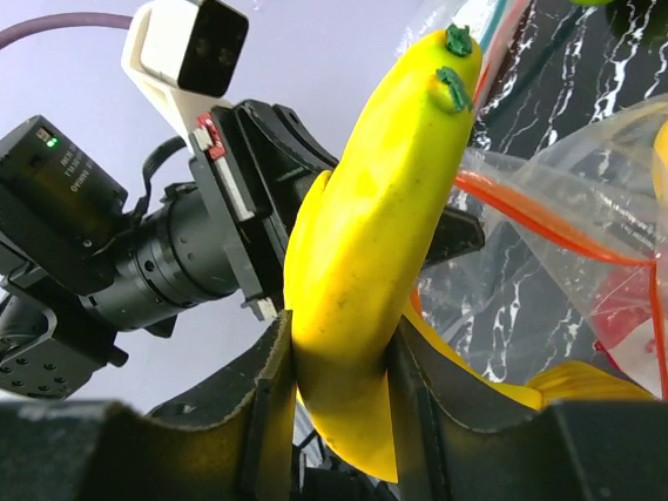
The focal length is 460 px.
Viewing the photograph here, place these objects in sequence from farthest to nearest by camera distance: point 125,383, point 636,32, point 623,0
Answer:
point 125,383 → point 623,0 → point 636,32

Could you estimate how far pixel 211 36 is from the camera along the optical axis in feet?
0.705

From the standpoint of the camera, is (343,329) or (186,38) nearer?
(343,329)

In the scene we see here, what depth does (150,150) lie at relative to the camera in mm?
689

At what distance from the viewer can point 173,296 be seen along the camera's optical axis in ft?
0.788

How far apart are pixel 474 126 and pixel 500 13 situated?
0.146 m

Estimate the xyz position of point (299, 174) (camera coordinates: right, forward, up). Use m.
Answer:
(-0.015, 0.210, 0.034)

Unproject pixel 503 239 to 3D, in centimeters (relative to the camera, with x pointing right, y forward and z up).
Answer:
(17.1, 45.9, 1.0)

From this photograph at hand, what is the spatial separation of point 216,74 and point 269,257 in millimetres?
93

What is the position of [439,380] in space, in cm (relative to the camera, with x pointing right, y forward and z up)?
(2.0, 8.7, -2.5)

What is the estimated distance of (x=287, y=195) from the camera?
213mm

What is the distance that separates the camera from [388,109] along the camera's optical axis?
0.304 ft

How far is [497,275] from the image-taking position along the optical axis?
1.475ft

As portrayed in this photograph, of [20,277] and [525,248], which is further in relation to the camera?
[525,248]

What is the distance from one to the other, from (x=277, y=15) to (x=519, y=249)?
53.1 cm

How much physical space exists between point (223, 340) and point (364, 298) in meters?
0.705

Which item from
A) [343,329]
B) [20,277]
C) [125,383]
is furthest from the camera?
[125,383]

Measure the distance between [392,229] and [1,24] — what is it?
727mm

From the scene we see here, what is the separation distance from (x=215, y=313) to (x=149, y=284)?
536 millimetres

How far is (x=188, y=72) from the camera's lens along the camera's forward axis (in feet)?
0.682

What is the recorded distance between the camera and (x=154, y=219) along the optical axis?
238mm

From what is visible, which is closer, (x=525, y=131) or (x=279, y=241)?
(x=279, y=241)

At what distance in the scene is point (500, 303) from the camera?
1.422 ft
